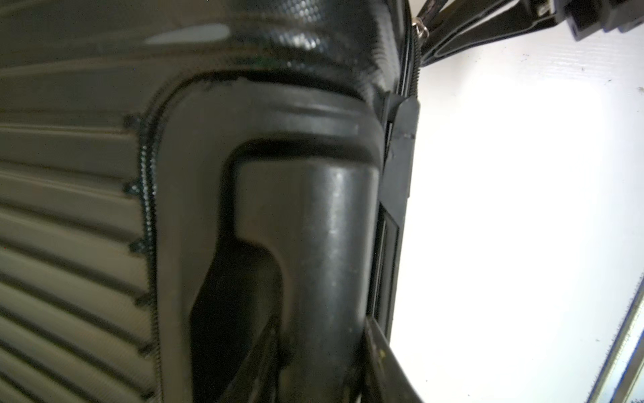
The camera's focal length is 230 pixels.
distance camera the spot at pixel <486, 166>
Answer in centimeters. Roughly 23 cm.
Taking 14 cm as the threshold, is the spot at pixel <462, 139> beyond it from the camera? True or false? True.
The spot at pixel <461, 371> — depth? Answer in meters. The depth is 0.25 m.
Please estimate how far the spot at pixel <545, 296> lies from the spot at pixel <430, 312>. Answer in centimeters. Best guess: 11 cm.
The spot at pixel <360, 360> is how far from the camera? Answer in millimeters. 75 mm.
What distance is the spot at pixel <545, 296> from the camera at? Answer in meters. Approximately 0.22 m.
